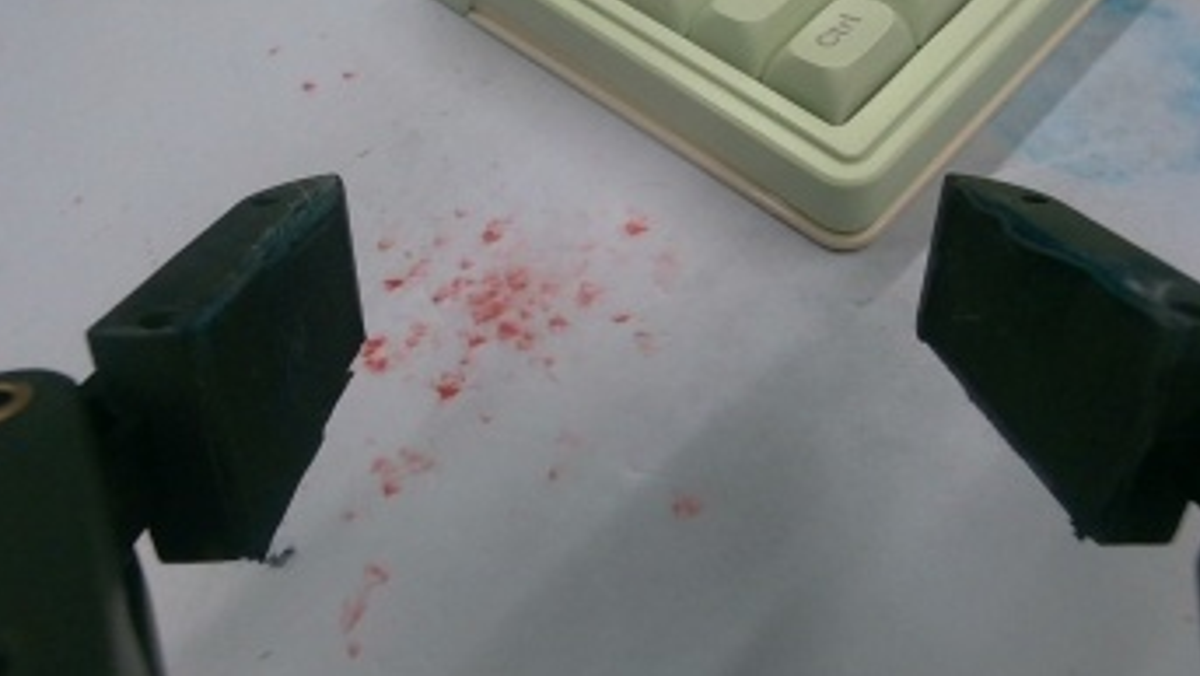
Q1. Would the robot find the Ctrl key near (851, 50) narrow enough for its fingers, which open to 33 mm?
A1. yes

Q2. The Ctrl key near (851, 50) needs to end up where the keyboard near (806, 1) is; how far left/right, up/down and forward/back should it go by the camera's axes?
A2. left 5 mm, up 12 mm, forward 10 mm

